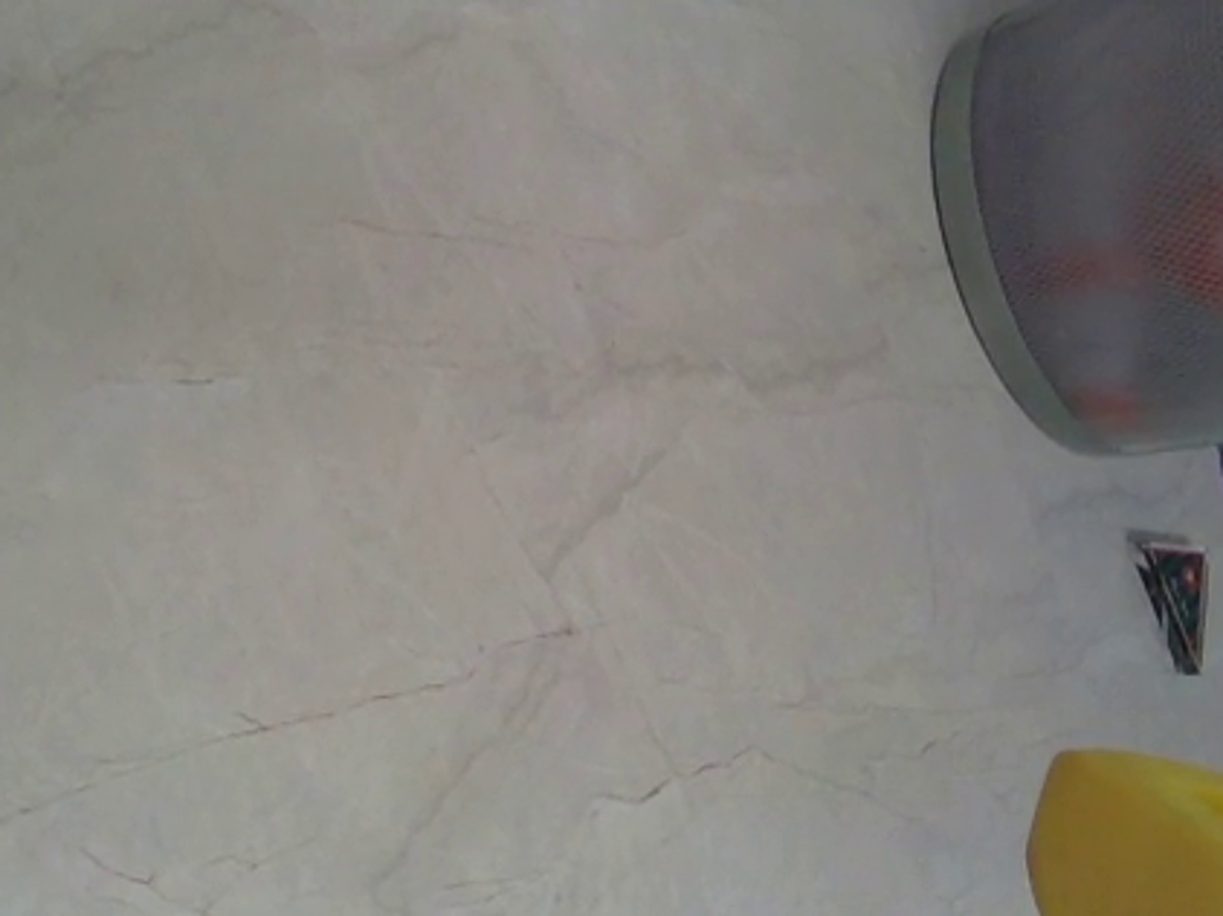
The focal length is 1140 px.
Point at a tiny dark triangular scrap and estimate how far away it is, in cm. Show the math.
Pixel: (1172, 595)
Opposite edges: (1163, 536), (1198, 674)
Size in the image = √((1198 − 1163)² + (674 − 536)²) = 142 px
Actual size ≈ 6.6 cm
Distance = focal length × actual size ÷ size in the image = 1140 × 6.6 ÷ 142 = 53.0 cm
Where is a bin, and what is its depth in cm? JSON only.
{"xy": [1189, 181], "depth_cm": 41.6}
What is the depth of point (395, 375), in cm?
29.8
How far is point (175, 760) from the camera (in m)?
0.24
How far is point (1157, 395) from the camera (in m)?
0.46
